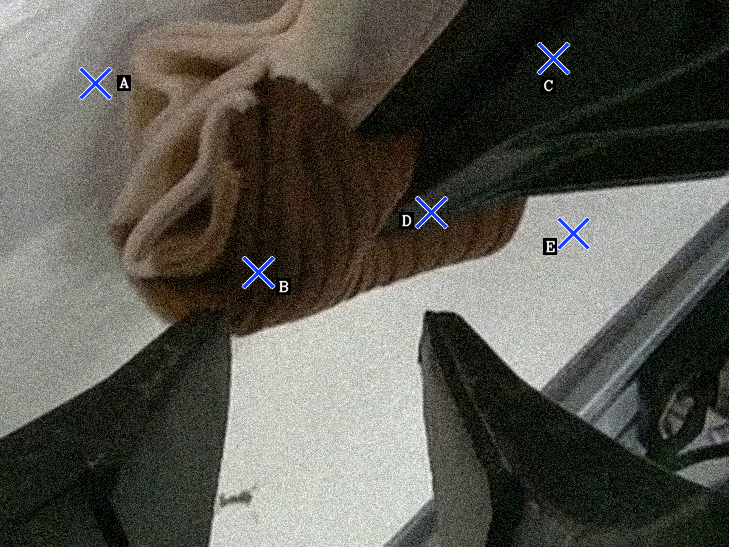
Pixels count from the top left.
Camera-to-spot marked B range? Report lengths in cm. 16.2 centimetres
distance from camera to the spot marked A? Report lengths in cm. 16.2 centimetres
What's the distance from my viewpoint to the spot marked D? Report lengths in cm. 18.2 centimetres
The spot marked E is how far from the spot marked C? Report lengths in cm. 17.1 centimetres
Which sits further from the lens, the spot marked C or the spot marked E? The spot marked E
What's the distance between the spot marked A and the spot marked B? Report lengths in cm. 4.6 centimetres
